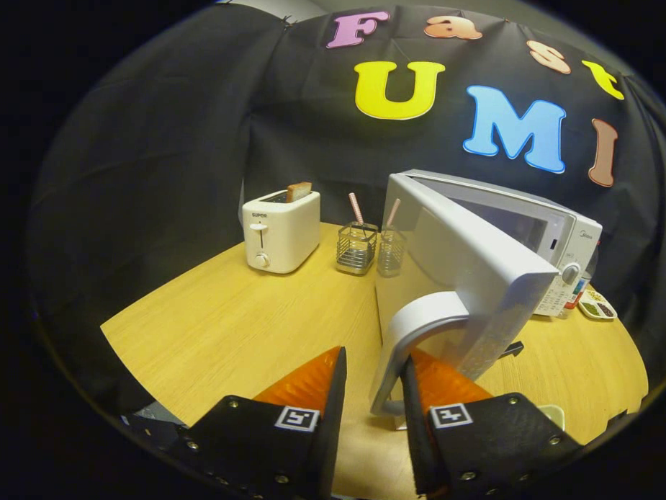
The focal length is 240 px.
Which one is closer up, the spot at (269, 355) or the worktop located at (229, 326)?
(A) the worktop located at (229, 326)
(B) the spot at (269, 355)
B

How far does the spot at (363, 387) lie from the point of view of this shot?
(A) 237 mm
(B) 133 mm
A

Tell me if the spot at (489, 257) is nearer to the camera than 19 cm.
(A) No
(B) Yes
B

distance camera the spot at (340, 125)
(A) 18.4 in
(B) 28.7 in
B

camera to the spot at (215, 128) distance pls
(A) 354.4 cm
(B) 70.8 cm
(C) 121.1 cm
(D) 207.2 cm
B

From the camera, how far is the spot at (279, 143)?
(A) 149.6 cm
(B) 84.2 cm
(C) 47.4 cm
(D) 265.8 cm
B

